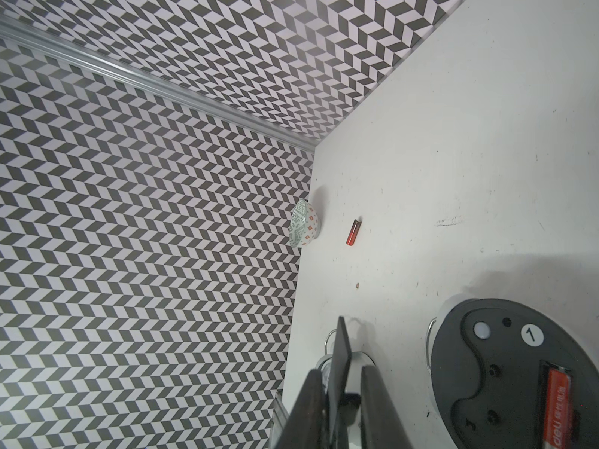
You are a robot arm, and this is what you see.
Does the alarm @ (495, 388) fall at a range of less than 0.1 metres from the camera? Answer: nope
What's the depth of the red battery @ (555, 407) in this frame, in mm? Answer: 128 millimetres
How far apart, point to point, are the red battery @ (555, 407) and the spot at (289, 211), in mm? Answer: 669 millimetres
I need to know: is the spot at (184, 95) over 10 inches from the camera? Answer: yep
